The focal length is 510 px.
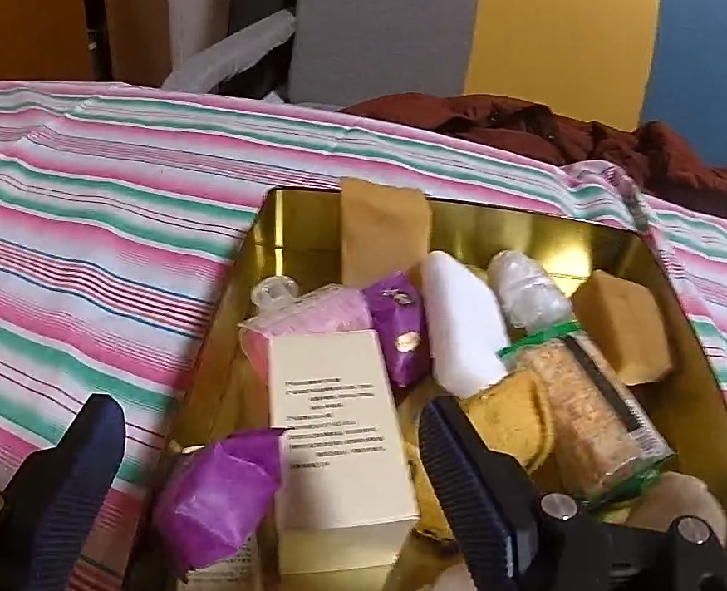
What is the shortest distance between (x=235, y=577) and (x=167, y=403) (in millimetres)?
120

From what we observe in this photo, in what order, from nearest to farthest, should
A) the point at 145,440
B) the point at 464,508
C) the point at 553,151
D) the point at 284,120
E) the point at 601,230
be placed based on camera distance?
1. the point at 464,508
2. the point at 145,440
3. the point at 601,230
4. the point at 284,120
5. the point at 553,151

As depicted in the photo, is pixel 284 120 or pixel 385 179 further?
pixel 284 120

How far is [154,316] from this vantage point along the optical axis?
304 mm

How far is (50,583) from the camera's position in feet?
0.199

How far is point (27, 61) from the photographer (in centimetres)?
80.7

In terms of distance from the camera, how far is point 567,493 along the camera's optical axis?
0.748 ft

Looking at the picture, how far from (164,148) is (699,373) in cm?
49.1

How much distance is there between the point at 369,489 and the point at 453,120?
0.629m

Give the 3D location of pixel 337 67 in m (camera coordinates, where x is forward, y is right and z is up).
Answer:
(1.014, -0.042, 0.483)

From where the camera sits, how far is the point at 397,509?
0.565 feet

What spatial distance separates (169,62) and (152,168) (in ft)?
3.894

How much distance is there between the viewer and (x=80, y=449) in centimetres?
8.2

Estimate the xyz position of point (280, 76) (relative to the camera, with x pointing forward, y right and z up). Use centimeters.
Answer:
(109.2, -18.0, 50.3)

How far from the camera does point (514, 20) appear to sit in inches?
34.66

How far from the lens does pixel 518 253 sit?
0.328 m

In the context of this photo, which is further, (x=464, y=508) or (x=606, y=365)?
(x=606, y=365)

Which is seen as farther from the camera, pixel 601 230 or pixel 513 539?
pixel 601 230

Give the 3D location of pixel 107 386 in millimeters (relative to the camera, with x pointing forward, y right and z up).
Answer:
(258, -141, -54)

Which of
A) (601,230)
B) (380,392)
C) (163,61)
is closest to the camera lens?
(380,392)

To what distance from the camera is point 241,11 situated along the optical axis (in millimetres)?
1064

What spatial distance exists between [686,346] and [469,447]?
0.826 ft

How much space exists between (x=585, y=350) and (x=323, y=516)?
0.171 m
